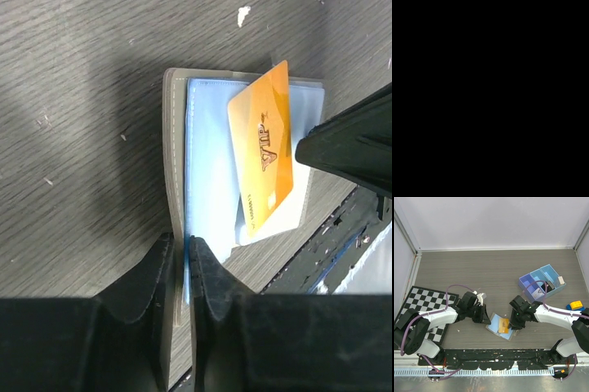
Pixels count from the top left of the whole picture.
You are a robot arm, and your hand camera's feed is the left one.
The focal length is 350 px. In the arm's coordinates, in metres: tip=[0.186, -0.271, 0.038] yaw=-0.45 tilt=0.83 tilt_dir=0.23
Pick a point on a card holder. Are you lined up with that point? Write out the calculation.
Card holder: at (207, 139)
Spot straight below the gripper: (142, 219)
Error right in the picture: about 0.029 m
Error up in the picture: about 0.037 m
Picture right, in the arm's axes = (cos(yaw), sin(yaw)) = (cos(-0.45), sin(-0.45)) = (0.900, -0.435)
Picture up, in the arm's axes = (-sin(yaw), cos(yaw)) = (0.435, 0.900)
Move = error right * picture right + error up * picture up = 0.029 * (0.900, -0.435) + 0.037 * (0.435, 0.900) = (0.042, 0.021) m
New position = tip + move = (0.186, -0.271) + (0.042, 0.021) = (0.228, -0.250) m
Length of the move = sqrt(0.042^2 + 0.021^2) = 0.047 m
Lined up (within 0.02 m)? 0.047 >= 0.02, so no
